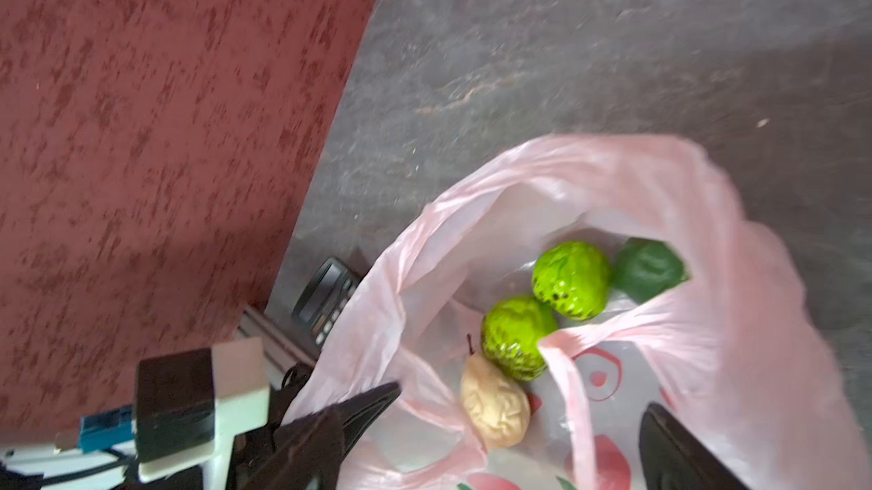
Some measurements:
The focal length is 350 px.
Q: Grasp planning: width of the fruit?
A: About 70 millimeters, judging by the image.
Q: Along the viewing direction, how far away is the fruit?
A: Roughly 314 millimeters.
